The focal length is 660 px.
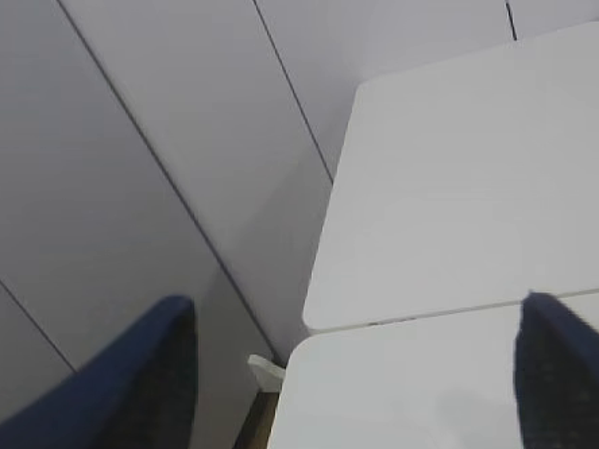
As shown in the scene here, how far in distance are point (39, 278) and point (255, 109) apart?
0.462 meters

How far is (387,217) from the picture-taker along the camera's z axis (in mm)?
811

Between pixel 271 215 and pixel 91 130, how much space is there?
39.7 cm

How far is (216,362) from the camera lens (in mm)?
1480

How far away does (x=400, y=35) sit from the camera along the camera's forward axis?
108.6cm

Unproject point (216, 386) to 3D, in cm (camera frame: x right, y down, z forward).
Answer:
(-17.5, 34.3, 147.4)

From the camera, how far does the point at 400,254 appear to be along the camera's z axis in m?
0.750

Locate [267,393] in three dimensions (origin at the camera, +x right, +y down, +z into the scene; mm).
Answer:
(-74, 404, 1657)

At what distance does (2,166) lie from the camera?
1.043m

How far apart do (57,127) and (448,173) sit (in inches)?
26.70

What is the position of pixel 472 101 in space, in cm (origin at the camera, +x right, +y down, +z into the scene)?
(25.6, -18.1, 95.5)

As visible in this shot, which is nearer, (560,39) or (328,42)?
(560,39)

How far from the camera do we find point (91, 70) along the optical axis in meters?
1.219

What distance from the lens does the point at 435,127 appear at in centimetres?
93.6

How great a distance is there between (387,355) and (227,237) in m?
0.862

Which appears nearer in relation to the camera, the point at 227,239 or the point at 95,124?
the point at 95,124

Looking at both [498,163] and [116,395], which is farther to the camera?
[498,163]

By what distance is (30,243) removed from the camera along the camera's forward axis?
1076mm

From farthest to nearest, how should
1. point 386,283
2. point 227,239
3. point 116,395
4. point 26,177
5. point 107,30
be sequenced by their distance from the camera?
point 227,239
point 107,30
point 26,177
point 386,283
point 116,395

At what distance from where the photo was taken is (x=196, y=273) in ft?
4.723

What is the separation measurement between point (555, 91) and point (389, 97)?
0.275 meters

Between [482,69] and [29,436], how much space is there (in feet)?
3.390

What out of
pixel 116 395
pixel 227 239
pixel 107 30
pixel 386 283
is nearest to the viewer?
pixel 116 395
